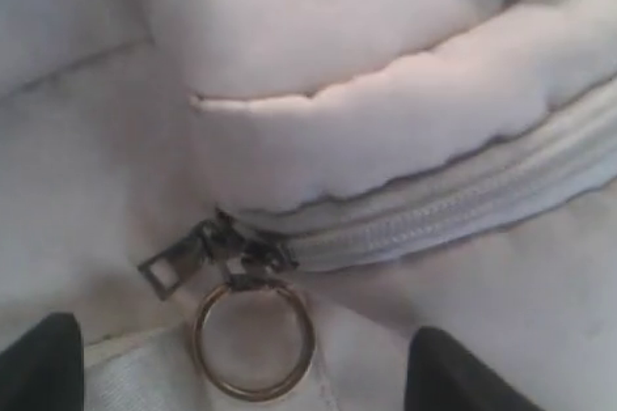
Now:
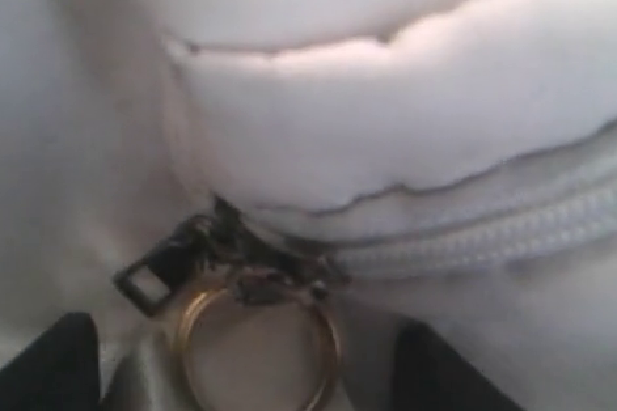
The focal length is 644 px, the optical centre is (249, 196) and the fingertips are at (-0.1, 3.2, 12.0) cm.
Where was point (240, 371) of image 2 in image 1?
[238, 343]
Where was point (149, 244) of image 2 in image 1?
[170, 242]
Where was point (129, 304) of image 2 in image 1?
[150, 288]
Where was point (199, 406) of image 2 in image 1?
[210, 374]
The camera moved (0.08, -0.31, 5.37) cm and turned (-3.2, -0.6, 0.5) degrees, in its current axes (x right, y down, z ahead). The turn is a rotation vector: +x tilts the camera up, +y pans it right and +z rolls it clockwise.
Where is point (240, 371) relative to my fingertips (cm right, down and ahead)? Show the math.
Match in image 1: (238, 343)
Lens distortion: small
Corrected for the turn = (238, 343) rotated by (3.2, 0.6, -0.5) degrees = (246, 306)
Parallax in y = 306 - 371 = -65 px
Pixels from centre = 306 - 196 = 110 px
Depth = (focal length · move down - pixels from centre · move ahead) / parallax = (644 · (-0.31) - 110 · 5.37) / (-65) = (-199.64 - 590.7) / (-65) = -790.34 / (-65) = 12.2 cm
Right of the camera = (x - centre x) · depth / focal length = (240 - 249) · 12.2 / 644 = -0.2 cm
Down from the camera = (y - centre y) · depth / focal length = (371 - 196) · 12.2 / 644 = 3.3 cm
Offset = (right, down, depth) - fingertips = (-0.2, 3.3, 12.2) - (-0.1, 3.2, 12.0) = (-0.1, 0.1, 0.2) cm
Would closing now pinch that exact spot? yes
